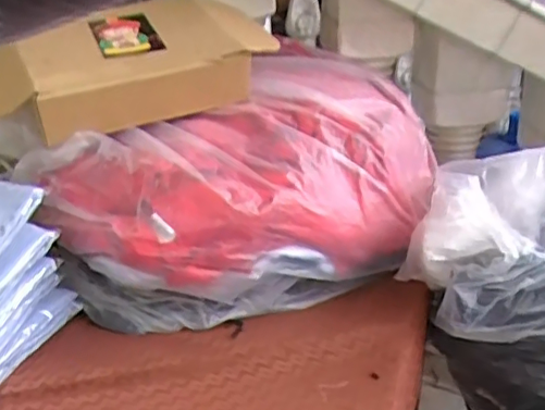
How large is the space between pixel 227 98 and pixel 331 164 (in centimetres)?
17.2

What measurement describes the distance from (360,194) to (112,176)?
1.003 feet

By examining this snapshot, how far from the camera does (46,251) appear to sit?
0.692 m

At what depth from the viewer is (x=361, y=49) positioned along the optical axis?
3.607 feet

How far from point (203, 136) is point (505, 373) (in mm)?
462

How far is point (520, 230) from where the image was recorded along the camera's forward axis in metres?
0.744

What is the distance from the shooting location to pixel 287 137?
759mm

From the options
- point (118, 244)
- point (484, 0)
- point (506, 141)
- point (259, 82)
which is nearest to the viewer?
point (118, 244)

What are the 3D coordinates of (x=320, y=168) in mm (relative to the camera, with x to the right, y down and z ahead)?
(58, -45, 753)

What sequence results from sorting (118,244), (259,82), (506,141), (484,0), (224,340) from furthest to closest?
(506,141) → (484,0) → (259,82) → (224,340) → (118,244)

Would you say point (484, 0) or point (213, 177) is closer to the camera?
point (213, 177)

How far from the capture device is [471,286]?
0.724 meters

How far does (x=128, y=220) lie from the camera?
0.687 metres

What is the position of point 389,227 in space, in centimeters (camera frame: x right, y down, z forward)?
(15.5, 3.0, 81.4)

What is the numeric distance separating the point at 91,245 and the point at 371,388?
1.153ft

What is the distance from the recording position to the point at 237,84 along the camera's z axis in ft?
2.668

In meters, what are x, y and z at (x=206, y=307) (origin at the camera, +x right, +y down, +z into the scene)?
(-0.082, 0.126, 0.754)

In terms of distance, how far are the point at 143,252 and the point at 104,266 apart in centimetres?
6.5

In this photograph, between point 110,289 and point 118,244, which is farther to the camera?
point 110,289

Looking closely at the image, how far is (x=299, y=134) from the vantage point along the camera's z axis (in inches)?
30.17

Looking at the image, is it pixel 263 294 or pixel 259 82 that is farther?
pixel 259 82

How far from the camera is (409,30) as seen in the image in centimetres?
104.3

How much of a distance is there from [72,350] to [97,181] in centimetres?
20.7
